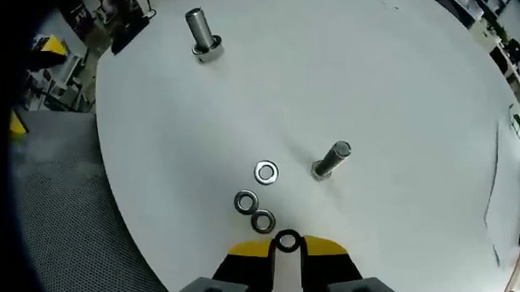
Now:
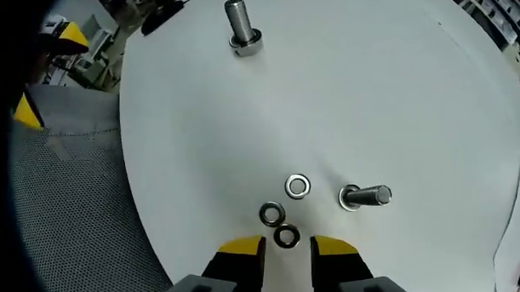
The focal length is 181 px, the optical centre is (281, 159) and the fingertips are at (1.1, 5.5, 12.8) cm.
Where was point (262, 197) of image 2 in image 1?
[234, 187]
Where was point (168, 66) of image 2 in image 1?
[139, 80]
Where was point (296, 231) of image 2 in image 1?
[271, 216]
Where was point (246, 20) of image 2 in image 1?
[206, 27]
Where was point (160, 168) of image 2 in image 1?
[139, 175]
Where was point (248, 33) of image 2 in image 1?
[208, 40]
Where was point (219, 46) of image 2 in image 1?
[183, 55]
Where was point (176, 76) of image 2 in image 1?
[147, 88]
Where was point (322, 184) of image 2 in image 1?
[291, 162]
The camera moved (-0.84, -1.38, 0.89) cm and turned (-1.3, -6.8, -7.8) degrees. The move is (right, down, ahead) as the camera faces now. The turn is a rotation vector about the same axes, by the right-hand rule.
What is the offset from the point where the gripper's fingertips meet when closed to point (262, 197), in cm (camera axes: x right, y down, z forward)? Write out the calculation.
In image 1: (234, 187)
Lens distortion: small
Corrected for the turn = (234, 187) rotated by (1.3, 6.8, 7.8) degrees = (253, 177)
Shift in y = 177 − 197 = -20 px
Pixels from centre = 177 − 159 = 18 px
Depth = (focal length × move down − pixels from centre × move ahead) / shift = (181 × (-1.38) − 18 × 0.89) / (-20) = (-249.78 − 16.02) / (-20) = -265.8 / (-20) = 13.3 cm
Right of the camera = (x − centre x) × depth / focal length = (262 − 281) × 13.3 / 181 = -1.4 cm
Down from the camera = (y − centre y) × depth / focal length = (197 − 159) × 13.3 / 181 = 2.8 cm
From the fingertips = (right, down, depth) − fingertips = (-1.4, 2.8, 13.3) − (1.1, 5.5, 12.8) = (-2.5, -2.7, 0.5) cm
Between the fingers? no
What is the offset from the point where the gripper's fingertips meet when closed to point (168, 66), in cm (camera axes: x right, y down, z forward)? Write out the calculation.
In image 1: (139, 80)
Lens distortion: too large to triangulate
Depth by eye ≈ 18.7 cm
Right of the camera ≈ -15.4 cm
Down from the camera ≈ -12.6 cm
From the fingertips = (right, down, depth) − fingertips = (-15.4, -12.6, 18.7) − (1.1, 5.5, 12.8) = (-16.5, -18.1, 5.9) cm
Between the fingers? no
